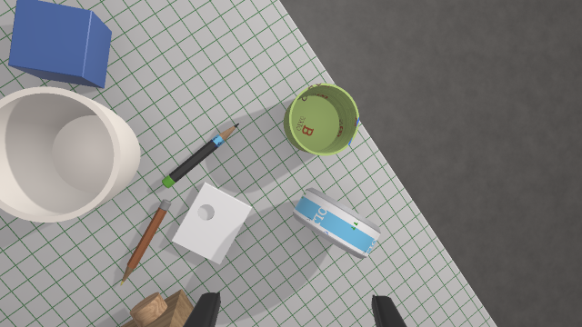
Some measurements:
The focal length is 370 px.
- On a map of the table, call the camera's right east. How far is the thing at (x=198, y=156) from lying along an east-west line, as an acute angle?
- 40°.
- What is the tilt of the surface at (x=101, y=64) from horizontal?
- 90°.
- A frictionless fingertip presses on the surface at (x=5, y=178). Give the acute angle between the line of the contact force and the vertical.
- 89°.
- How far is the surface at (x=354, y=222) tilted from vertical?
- 88°.
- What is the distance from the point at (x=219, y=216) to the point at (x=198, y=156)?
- 7 centimetres.
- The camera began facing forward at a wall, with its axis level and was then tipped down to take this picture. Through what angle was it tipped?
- 80°.
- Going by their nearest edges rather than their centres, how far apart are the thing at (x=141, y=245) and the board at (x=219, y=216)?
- 2 centimetres.
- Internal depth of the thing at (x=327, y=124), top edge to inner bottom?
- 5 centimetres.
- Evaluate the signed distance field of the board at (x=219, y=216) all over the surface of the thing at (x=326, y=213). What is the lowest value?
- 4 centimetres.
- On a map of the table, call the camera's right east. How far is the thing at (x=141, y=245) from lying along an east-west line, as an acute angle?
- 61°.
